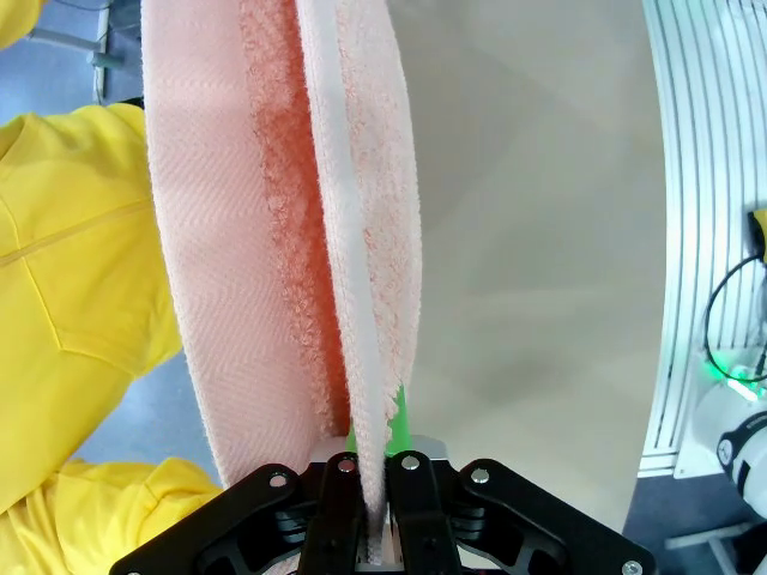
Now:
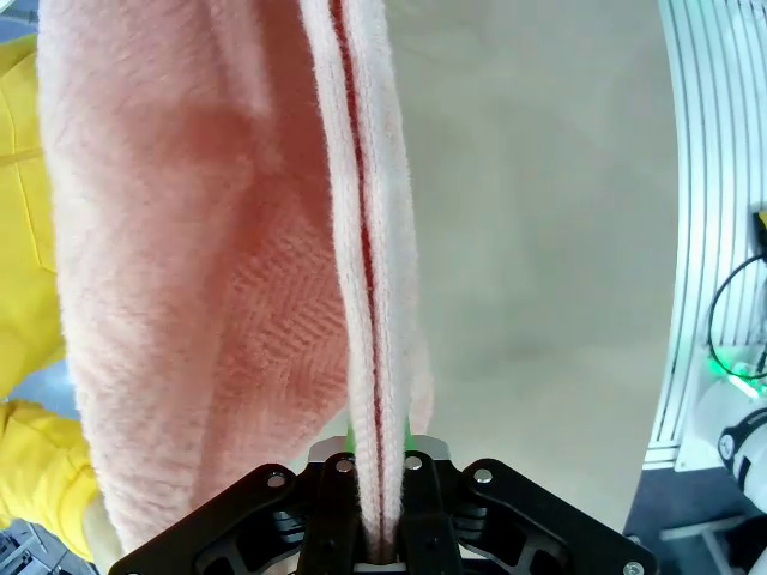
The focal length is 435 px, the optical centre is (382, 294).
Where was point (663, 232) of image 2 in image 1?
[651, 233]
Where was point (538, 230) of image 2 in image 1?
[523, 234]
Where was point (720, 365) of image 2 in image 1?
[718, 369]
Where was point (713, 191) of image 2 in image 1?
[706, 191]
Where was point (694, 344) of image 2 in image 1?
[690, 348]
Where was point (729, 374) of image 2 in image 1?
[727, 378]
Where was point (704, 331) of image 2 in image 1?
[700, 334]
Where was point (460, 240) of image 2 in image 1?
[445, 245]
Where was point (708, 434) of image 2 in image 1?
[707, 439]
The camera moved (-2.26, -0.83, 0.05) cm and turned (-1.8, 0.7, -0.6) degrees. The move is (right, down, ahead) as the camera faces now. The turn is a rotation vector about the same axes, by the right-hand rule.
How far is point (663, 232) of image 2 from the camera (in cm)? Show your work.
Match in image 1: (651, 233)
Lens distortion: too large to triangulate
Depth by eye ≈ 42.7 cm
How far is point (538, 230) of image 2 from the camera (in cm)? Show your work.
Match in image 1: (523, 234)
Lens distortion: too large to triangulate
Depth by eye ≈ 45.9 cm
